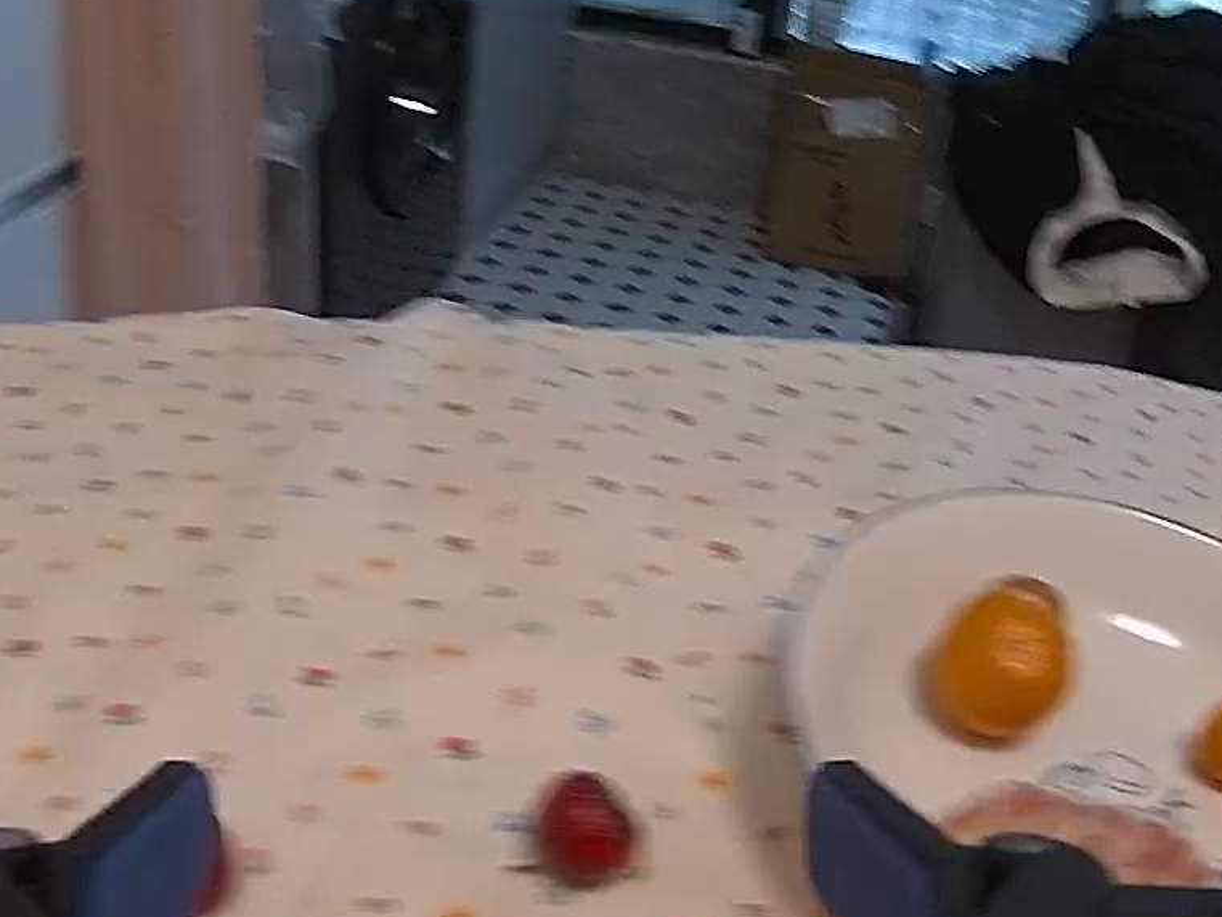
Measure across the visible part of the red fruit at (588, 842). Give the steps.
True span ≈ 2.6 cm
Endpoints: (572, 772), (597, 882)
Apparent span = √((597 − 572)² + (882 − 772)²) = 113 px
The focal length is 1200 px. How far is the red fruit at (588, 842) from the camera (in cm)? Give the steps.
Depth = focal length × true span / apparent span = 1200 × 2.6 / 113 = 27.6 cm
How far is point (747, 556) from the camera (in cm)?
38.5
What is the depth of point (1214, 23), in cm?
105.6
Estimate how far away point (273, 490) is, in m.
0.383
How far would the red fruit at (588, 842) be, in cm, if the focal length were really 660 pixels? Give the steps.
Depth = focal length × true span / apparent span = 660 × 2.6 / 113 = 15.2 cm
